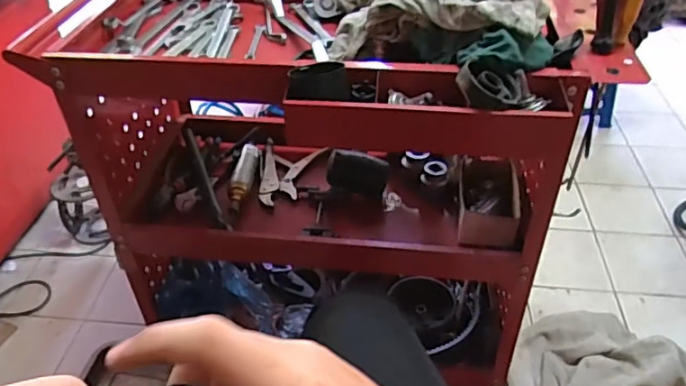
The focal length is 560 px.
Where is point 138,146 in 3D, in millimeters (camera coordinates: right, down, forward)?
(-351, -80, 944)

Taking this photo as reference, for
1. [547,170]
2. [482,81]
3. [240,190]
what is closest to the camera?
[482,81]

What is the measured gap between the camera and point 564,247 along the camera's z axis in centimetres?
131.6

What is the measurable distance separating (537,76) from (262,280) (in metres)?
0.69

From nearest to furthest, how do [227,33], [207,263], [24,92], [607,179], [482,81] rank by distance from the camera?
[482,81]
[227,33]
[207,263]
[24,92]
[607,179]

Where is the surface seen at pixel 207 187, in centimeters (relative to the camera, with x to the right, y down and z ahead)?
(-23.8, -1.0, 97.0)

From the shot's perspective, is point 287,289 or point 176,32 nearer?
point 176,32

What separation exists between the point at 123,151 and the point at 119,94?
9.1 centimetres

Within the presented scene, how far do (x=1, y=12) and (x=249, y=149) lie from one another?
67.9cm

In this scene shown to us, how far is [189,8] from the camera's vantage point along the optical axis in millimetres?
882

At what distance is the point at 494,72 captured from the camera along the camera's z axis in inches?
23.50

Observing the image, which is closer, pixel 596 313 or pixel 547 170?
pixel 547 170

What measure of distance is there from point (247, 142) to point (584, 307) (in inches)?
31.46

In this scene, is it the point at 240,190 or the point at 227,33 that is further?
the point at 240,190

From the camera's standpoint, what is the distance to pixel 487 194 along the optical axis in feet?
2.99

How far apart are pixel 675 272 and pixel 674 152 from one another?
391 mm

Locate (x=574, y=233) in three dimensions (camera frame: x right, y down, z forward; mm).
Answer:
(550, 95, 1348)

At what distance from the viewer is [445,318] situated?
3.436ft

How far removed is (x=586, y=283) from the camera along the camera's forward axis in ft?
4.07

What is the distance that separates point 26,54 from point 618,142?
4.782ft

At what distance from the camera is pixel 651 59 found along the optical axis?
77.12 inches

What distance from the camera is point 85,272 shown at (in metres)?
1.29

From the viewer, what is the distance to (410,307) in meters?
1.08
